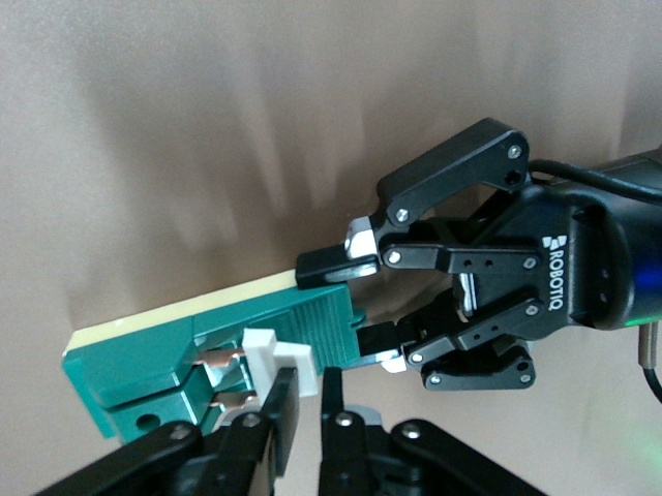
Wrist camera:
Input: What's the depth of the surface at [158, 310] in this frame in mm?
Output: 176 millimetres
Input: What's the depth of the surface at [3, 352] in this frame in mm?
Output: 169 millimetres
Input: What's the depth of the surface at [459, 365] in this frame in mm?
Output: 204 millimetres
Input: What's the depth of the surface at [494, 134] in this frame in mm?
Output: 148 millimetres
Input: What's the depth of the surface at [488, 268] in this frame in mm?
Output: 167 millimetres
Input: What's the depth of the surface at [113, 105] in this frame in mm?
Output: 147 millimetres
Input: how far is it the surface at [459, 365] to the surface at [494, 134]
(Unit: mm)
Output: 116 millimetres
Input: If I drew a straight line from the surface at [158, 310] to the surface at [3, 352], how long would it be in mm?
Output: 66 millimetres
